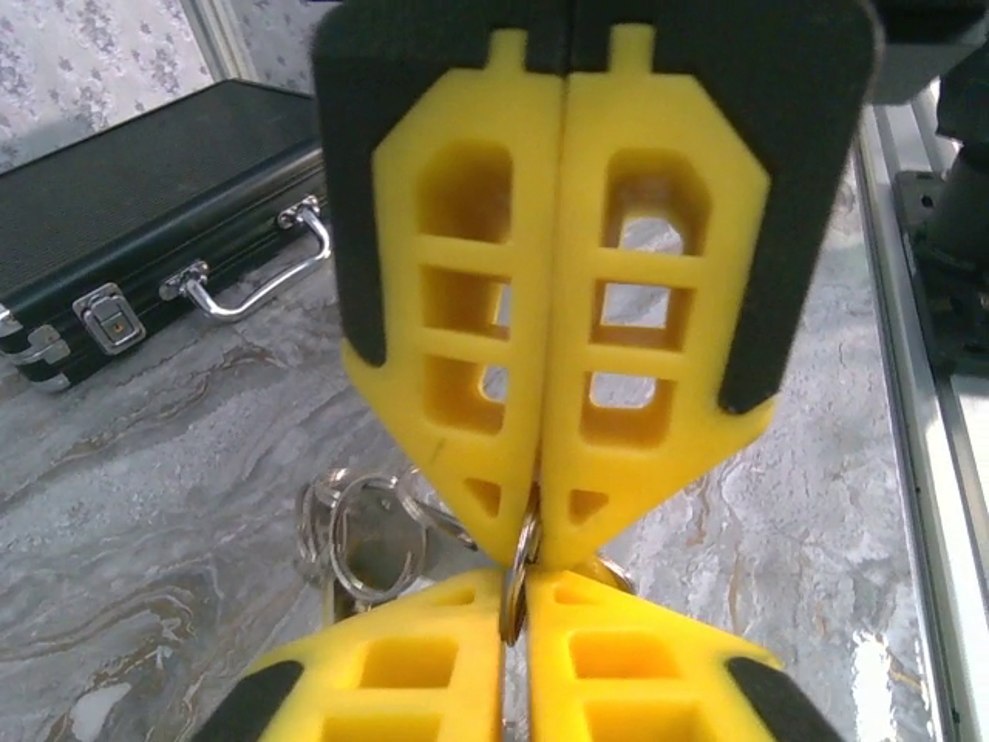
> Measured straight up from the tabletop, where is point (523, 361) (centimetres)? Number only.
18.8
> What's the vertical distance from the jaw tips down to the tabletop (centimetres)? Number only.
14.8
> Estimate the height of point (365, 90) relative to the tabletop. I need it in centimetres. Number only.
21.6
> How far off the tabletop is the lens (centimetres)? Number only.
23.8
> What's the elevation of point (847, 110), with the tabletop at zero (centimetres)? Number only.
21.3
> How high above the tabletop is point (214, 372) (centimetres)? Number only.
0.0
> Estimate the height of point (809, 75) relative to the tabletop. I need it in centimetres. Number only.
21.6
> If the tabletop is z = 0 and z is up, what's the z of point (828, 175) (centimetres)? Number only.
20.8
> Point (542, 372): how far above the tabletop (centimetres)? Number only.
18.6
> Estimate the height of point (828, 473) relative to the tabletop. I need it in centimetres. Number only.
0.0
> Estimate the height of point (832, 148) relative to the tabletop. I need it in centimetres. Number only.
21.0
